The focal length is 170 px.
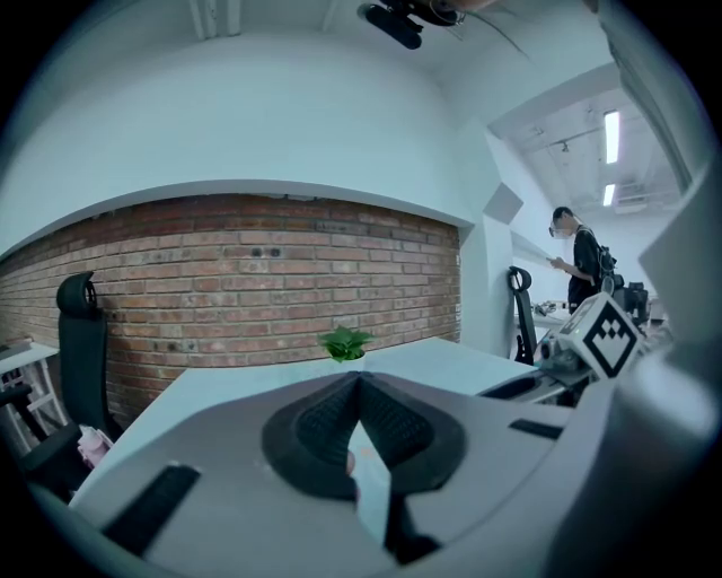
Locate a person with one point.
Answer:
[581,261]

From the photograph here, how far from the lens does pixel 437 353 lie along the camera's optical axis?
27.07 inches

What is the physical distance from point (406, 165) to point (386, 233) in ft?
1.134

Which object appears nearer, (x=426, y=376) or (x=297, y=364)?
(x=426, y=376)

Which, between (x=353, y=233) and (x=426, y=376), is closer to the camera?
(x=426, y=376)

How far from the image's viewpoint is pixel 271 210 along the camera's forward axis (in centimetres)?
59.9

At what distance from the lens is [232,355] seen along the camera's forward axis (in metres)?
0.542

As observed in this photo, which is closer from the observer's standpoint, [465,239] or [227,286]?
[227,286]

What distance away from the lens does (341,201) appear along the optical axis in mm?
710

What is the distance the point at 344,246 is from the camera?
719 mm

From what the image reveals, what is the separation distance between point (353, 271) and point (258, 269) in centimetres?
38.5

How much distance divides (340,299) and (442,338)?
68.4cm

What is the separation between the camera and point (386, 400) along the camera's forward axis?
72 mm

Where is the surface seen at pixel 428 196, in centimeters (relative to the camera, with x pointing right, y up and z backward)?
(32.8, 44.5, -73.6)

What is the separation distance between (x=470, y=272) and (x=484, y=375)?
2.240ft

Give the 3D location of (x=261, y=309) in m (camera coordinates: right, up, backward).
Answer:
(-0.376, -0.081, -0.591)

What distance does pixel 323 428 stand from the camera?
0.063 m

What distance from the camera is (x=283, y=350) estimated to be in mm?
619
